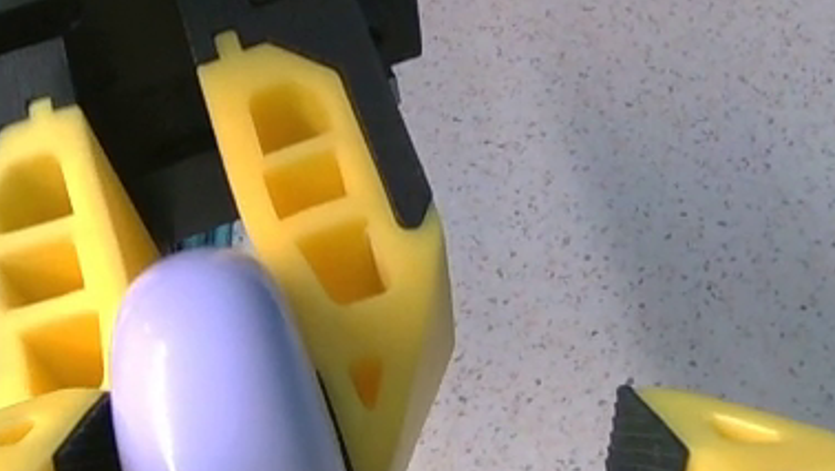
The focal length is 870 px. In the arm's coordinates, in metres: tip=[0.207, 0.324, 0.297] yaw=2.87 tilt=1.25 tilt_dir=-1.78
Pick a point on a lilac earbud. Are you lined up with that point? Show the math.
Lilac earbud: at (226, 434)
Going straight down, the gripper lands at: (367, 432)
Offset right in the picture ≈ -0.010 m
Offset up in the picture ≈ -0.007 m
Picture right, in the arm's axes = (cos(yaw), sin(yaw)) = (cos(2.87), sin(2.87)) = (-0.963, 0.268)
Picture up, in the arm's axes = (-sin(yaw), cos(yaw)) = (-0.268, -0.963)
Move = offset right × picture right + offset up × picture up = -0.010 × (-0.963, 0.268) + (-0.007) × (-0.268, -0.963) = (0.012, 0.004) m
Target = tip + move = (0.207, 0.324) + (0.012, 0.004) = (0.219, 0.328) m
Length of the move = √(0.012² + 0.004²) = 0.013 m
Lined up (within 0.02 m)? 0.013 < 0.02, so yes
